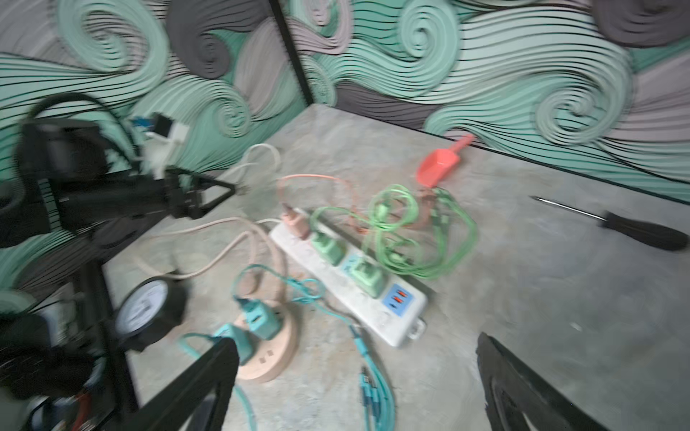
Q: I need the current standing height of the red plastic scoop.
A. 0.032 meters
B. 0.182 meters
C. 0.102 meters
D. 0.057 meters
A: A.
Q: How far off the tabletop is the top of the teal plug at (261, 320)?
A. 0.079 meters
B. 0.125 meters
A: A.
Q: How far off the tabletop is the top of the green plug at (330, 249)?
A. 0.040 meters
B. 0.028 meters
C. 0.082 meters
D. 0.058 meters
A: C.
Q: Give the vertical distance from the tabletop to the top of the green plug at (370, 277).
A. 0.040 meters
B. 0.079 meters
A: B.
